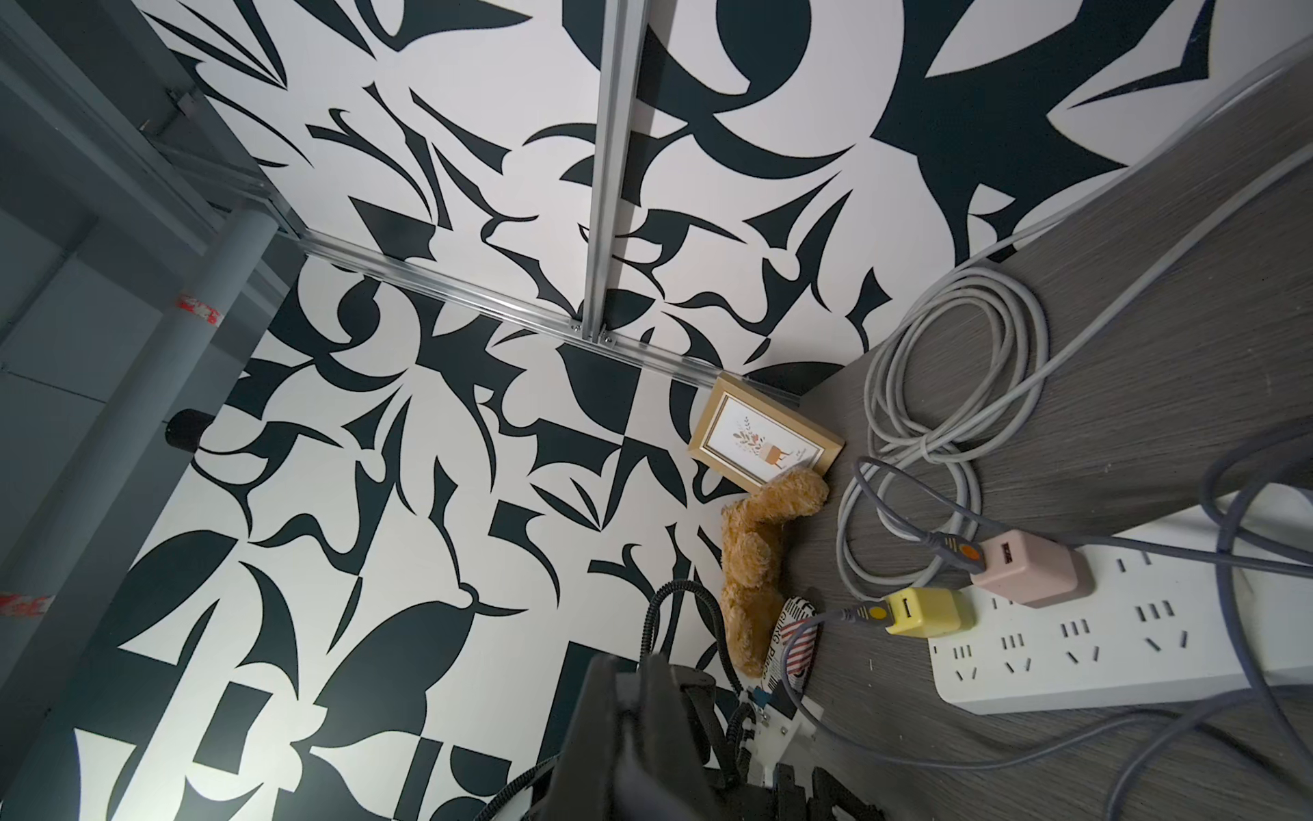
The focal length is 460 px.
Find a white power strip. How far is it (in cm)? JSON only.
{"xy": [1128, 645], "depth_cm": 24.4}
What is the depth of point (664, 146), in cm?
46.8
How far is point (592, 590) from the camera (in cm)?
74.3
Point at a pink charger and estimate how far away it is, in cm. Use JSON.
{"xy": [1037, 574], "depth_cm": 26.5}
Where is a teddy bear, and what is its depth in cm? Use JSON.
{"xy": [790, 497], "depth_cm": 62.9}
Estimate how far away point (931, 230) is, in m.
0.47
